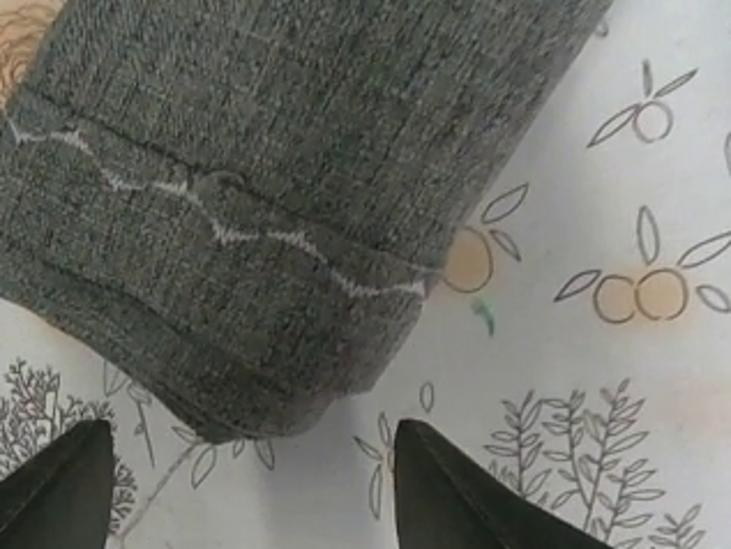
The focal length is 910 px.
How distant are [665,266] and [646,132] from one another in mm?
25

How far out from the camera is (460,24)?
0.14 m

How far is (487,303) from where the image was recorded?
18.0 centimetres

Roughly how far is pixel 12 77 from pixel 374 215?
93 mm

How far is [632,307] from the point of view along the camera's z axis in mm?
176

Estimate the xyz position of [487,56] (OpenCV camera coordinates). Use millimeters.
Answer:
(18, -33, 144)

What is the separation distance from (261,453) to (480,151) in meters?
0.08

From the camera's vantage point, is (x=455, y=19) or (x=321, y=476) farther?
(x=321, y=476)

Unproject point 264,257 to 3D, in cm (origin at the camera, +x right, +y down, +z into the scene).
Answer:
(-1.7, -0.3, 14.8)

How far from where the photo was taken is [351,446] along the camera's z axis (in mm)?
187

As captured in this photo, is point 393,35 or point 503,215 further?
point 503,215

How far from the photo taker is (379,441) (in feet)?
0.61

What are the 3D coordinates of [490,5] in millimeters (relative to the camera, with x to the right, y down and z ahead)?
(18, -41, 143)

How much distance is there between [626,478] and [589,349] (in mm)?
26

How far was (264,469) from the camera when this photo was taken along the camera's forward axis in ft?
0.63

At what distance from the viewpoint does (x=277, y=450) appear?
0.624 feet

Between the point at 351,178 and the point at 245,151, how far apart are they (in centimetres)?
1.8

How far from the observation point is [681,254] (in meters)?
0.17

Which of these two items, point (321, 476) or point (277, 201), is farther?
point (321, 476)

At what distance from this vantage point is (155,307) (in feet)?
0.50

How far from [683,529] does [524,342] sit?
0.154 ft
